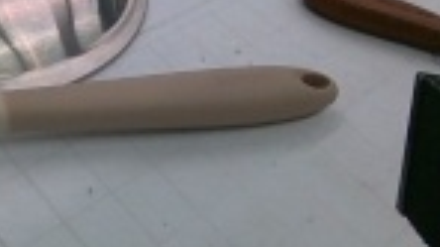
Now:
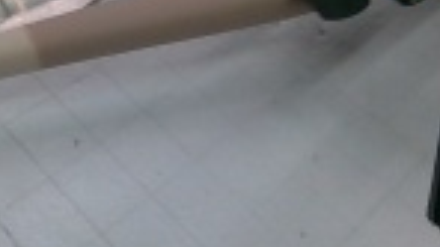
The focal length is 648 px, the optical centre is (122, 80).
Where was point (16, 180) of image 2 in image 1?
[33, 222]
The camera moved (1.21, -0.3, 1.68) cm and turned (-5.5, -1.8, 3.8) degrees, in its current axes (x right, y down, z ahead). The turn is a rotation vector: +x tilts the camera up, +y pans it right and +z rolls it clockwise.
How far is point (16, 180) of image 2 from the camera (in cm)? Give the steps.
In image 1: (33, 222)
Lens distortion: small
Corrected for the turn = (33, 222) rotated by (5.5, 1.8, -3.8) degrees = (62, 162)
Shift in x = 62 − 16 = 46 px
Pixels from centre = 62 − 122 = -60 px
Depth = (focal length × move right − pixels from centre × move ahead) ÷ shift = (648 × 1.21 − (-60) × 1.68) ÷ 46 = (784.08 − (-100.8)) ÷ 46 = 884.88 ÷ 46 = 19.2 cm
